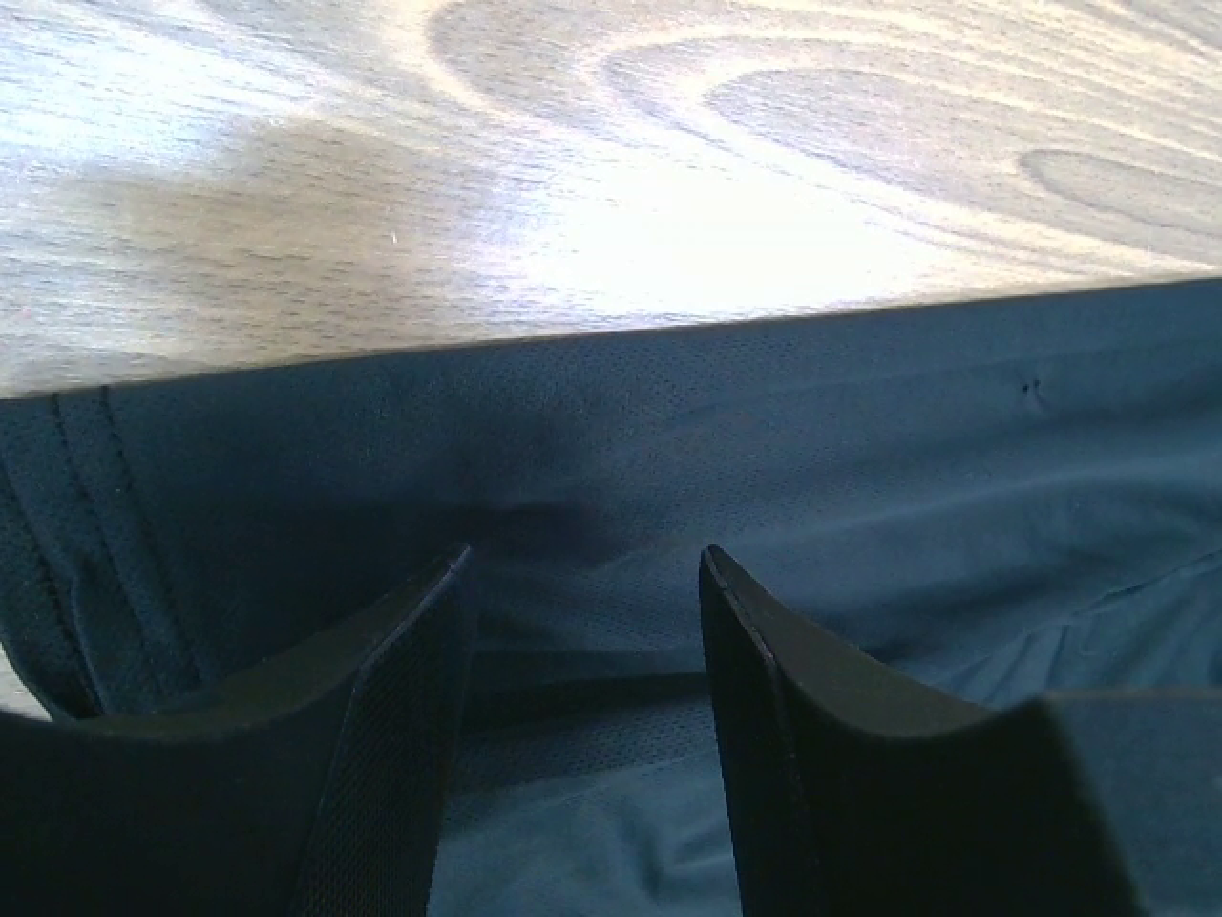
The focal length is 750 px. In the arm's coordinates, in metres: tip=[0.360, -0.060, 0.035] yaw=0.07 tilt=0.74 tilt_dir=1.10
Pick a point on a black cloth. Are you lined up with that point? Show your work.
Black cloth: pixel (978, 486)
Where the gripper would land, going straight down: (544, 526)
Offset right in the image ≈ 0.136 m
Offset up in the image ≈ -0.008 m, after correcting for the viewing angle (in raw pixels, the point is above the landing spot)
Image right, in the arm's axes = (cos(yaw), sin(yaw)) = (cos(0.07), sin(0.07)) = (0.998, 0.070)
Image up, in the arm's axes = (-sin(yaw), cos(yaw)) = (-0.070, 0.998)
Move = offset right × image right + offset up × image up = 0.136 × (0.998, 0.070) + (-0.008) × (-0.070, 0.998) = (0.136, 0.002) m
Goal = tip + move = (0.360, -0.060) + (0.136, 0.002) = (0.496, -0.058) m
Distance to move = √(0.136² + 0.002²) = 0.136 m
Lined up (within 0.02 m)? 0.136 ≥ 0.02, so no
